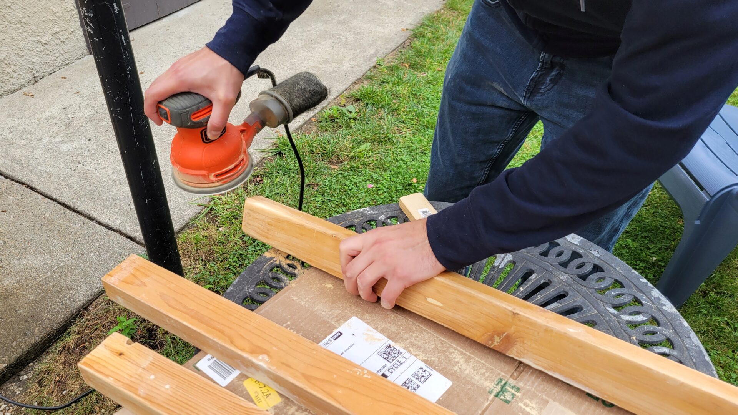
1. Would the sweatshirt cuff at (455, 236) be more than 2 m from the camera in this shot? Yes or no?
no
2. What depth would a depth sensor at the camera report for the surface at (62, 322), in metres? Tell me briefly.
Close to 1.346 m.
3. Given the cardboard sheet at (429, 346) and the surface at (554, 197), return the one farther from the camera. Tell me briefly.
The cardboard sheet at (429, 346), I'd say.
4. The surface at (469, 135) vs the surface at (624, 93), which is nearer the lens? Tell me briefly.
The surface at (624, 93), I think.
